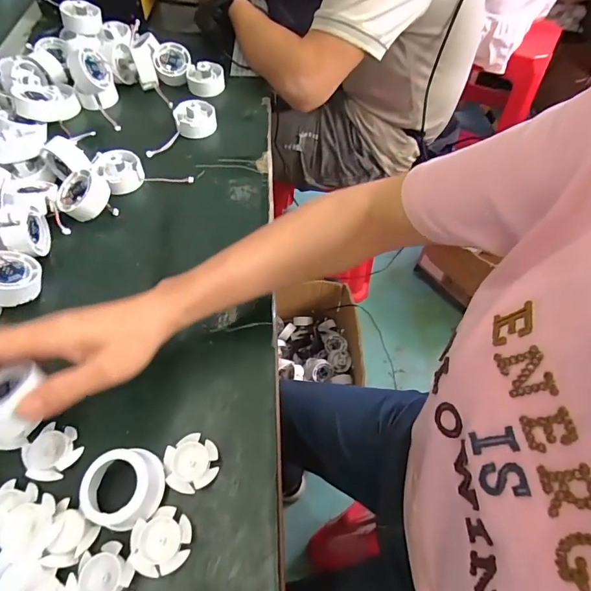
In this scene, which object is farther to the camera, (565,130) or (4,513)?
(4,513)

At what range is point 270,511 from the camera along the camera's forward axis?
303mm

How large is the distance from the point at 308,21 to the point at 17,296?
126.2cm

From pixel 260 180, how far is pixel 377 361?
77.2cm

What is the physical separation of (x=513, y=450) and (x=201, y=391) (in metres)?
0.250

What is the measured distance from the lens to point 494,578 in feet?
0.681

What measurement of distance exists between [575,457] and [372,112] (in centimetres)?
74.7

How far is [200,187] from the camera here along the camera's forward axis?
1.632 ft

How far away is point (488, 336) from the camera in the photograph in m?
0.236

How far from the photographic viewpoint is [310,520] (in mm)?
941

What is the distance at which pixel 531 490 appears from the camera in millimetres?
201

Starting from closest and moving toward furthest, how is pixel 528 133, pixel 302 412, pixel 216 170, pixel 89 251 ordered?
pixel 528 133, pixel 89 251, pixel 216 170, pixel 302 412

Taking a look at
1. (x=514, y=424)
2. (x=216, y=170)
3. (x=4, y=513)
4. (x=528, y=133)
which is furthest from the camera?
(x=216, y=170)

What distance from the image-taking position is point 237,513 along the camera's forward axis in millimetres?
305

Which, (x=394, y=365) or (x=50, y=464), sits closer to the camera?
(x=50, y=464)

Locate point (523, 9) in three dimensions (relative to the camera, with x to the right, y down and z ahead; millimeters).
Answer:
(670, -840, 1194)

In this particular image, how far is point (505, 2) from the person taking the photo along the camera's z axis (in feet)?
3.826

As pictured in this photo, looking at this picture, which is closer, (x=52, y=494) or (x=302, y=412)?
(x=52, y=494)

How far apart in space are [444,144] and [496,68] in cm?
54.8

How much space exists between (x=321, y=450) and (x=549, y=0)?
1.474 meters

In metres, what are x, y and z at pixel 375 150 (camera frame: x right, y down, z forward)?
(0.164, -0.297, 0.835)

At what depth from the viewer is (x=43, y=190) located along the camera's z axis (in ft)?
1.473

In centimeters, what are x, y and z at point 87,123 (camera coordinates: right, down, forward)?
(-29.3, -24.2, 57.3)
